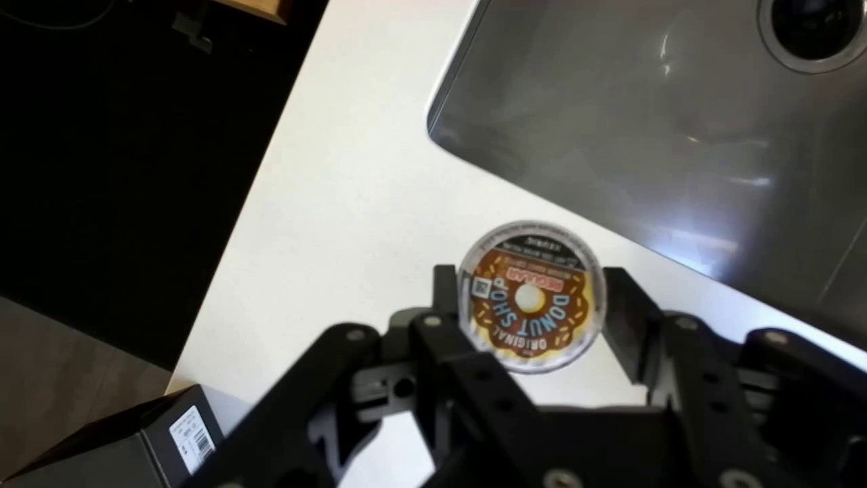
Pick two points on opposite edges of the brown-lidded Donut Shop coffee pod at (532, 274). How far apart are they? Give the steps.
True size ≈ 4.9 cm
Endpoints: (532, 221), (532, 373)
Size in the image = 373 - 221 = 152 px
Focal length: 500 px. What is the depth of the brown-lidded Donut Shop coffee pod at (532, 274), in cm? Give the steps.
Depth = focal length · true size / size in the image = 500 · 4.9 / 152 = 16.1 cm
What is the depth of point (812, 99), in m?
0.475
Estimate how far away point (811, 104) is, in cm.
47.6
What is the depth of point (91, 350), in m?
1.222
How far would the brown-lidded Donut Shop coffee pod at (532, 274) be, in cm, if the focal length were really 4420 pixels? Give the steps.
Depth = focal length · true size / size in the image = 4420 · 4.9 / 152 = 142.5 cm
